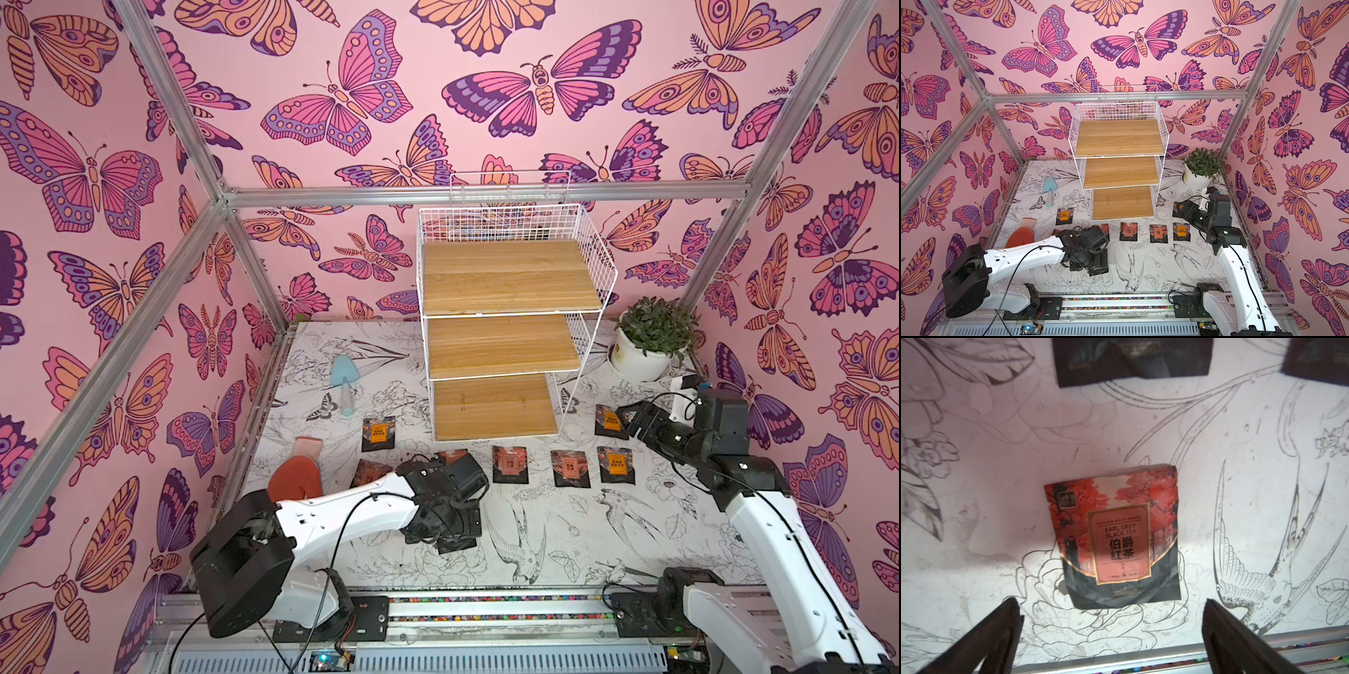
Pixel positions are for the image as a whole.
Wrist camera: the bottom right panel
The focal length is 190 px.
Question: How far does the spot at x=1164, y=509 lie from the point of view of this shot?
Answer: 0.123 meters

Question: Calculate the distance from the spot at x=1164, y=509 to the reddish tea bag at x=1114, y=538.
Answer: 0.037 meters

Question: What is the direct line distance between the spot at x=1282, y=483 and the spot at x=1093, y=365?
Answer: 0.141 meters

Question: Can you tell if the spot at x=1175, y=662 is more than 0.4 meters away from the camera? True or false?
Answer: False

Question: From the camera, how far is the reddish tea bag at x=1114, y=538?
Answer: 0.123 meters

